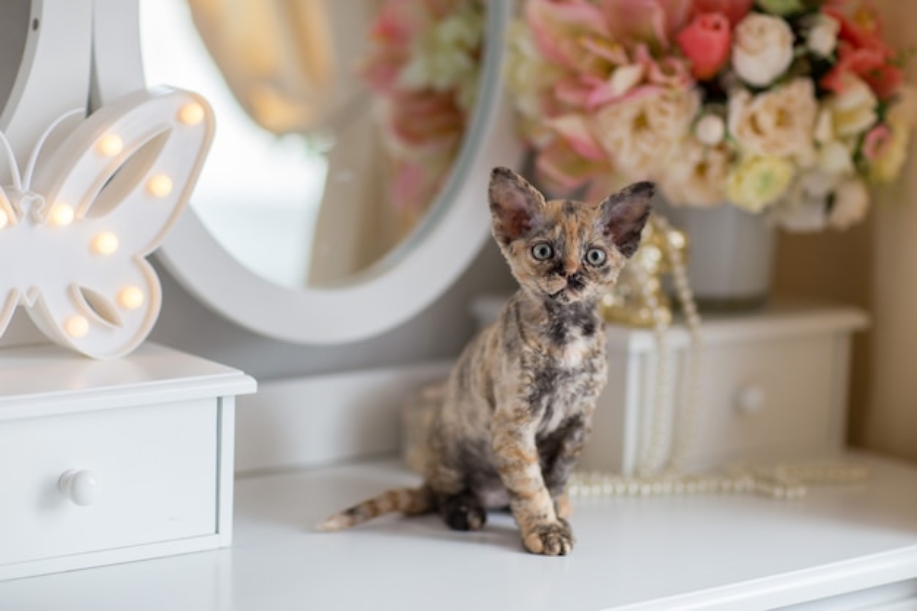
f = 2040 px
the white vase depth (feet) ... 4.6
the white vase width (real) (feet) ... 0.3
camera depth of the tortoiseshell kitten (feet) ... 3.9
